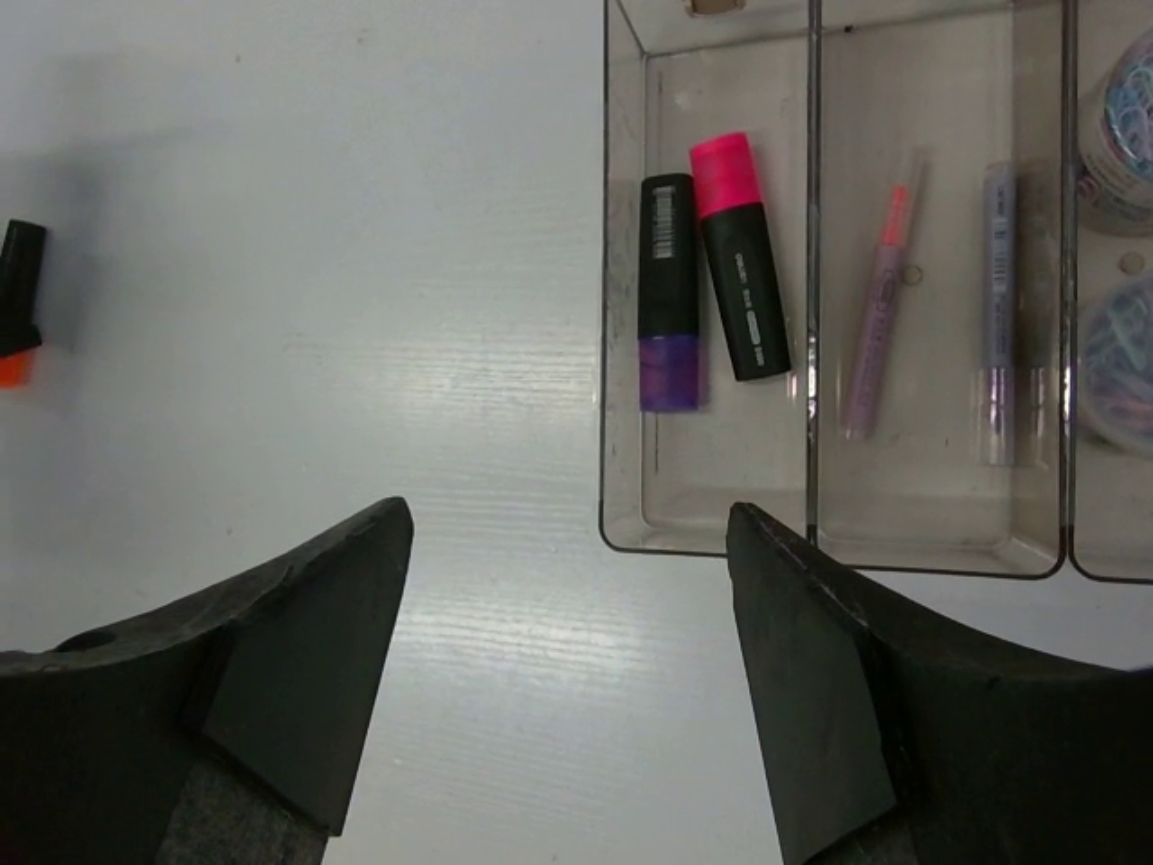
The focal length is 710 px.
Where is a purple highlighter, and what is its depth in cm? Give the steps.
Pixel: (667, 289)
Opposite edges: (666, 175), (670, 411)
Size in pixels = sqrt((670 - 666)**2 + (411 - 175)**2) = 236 px
True size ~ 10.6 cm
Distance from the camera = focal length * true size / size in pixels = 710 * 10.6 / 236 = 31.9 cm
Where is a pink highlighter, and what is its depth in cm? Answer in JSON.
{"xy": [739, 262], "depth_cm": 30.2}
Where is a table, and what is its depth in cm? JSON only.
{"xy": [361, 271], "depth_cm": 37.6}
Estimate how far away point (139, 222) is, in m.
0.42
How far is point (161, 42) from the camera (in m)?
0.42
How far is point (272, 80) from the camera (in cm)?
39.5
